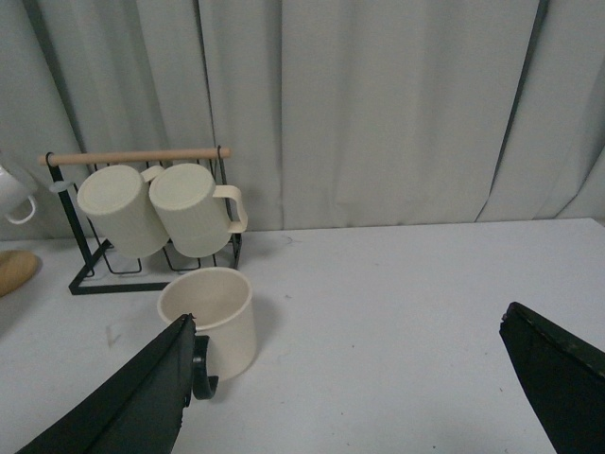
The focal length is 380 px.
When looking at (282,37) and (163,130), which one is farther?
(163,130)

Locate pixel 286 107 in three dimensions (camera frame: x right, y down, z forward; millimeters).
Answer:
(-22, -168, 509)

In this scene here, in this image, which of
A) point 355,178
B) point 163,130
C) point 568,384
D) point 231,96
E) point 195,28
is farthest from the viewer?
point 355,178

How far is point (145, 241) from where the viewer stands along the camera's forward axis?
470 mm

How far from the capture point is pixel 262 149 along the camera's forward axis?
550 mm

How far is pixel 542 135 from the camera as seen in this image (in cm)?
55.6

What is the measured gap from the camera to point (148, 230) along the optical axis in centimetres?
46.1

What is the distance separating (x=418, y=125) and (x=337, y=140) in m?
0.12

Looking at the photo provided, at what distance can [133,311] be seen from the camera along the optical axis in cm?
48.8

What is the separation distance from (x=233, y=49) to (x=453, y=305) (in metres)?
0.43

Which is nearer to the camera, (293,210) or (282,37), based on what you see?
(282,37)

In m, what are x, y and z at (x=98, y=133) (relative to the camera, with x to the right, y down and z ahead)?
(-0.293, -0.140, 0.536)

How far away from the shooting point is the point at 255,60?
47.5 centimetres

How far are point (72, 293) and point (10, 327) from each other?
7.7 centimetres

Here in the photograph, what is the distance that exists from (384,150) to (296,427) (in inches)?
15.46

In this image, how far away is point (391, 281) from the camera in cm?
53.2

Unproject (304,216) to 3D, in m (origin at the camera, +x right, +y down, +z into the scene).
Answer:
(0.003, -0.026, 0.635)

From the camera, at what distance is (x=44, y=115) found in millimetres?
509

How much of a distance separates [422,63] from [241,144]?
0.878ft

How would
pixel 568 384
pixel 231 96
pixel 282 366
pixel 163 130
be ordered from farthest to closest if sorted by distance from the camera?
pixel 163 130 → pixel 231 96 → pixel 282 366 → pixel 568 384

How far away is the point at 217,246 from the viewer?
490 millimetres

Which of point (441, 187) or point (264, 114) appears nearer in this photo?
point (264, 114)

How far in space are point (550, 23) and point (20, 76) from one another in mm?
676
